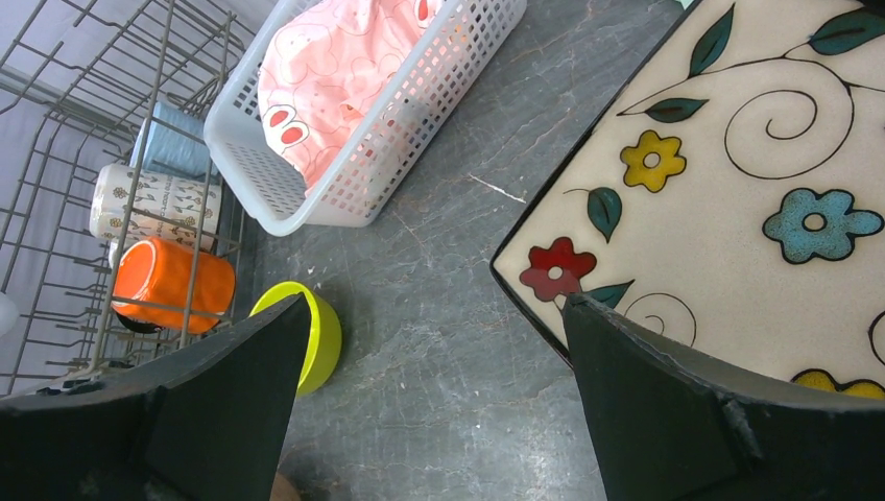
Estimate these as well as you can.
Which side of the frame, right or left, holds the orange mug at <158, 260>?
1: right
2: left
2
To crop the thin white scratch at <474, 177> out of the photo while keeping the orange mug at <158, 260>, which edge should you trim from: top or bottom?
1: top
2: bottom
1
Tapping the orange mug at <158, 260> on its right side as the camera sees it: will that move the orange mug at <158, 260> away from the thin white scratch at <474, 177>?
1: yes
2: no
1
